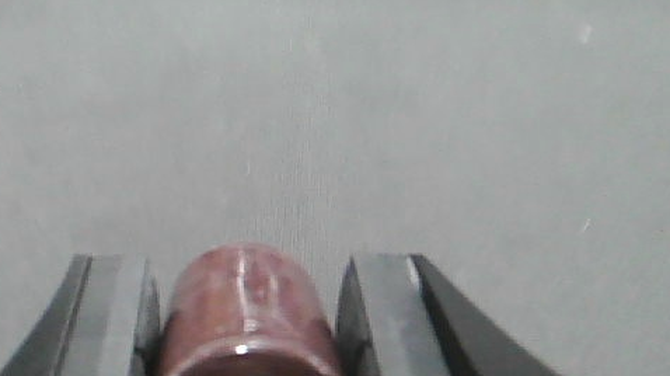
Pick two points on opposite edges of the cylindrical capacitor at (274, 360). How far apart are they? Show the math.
Actual span ≈ 2.4 cm
Edge pixels: (159, 360), (337, 360)
Apparent span = 337 - 159 = 178 px
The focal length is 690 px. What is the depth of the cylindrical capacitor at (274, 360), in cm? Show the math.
Depth = focal length × actual span / apparent span = 690 × 2.4 / 178 = 9.3 cm
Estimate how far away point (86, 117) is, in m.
0.54
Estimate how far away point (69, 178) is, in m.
0.49
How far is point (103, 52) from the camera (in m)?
0.61
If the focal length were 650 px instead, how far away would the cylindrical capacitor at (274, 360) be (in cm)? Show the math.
Depth = focal length × actual span / apparent span = 650 × 2.4 / 178 = 8.8 cm
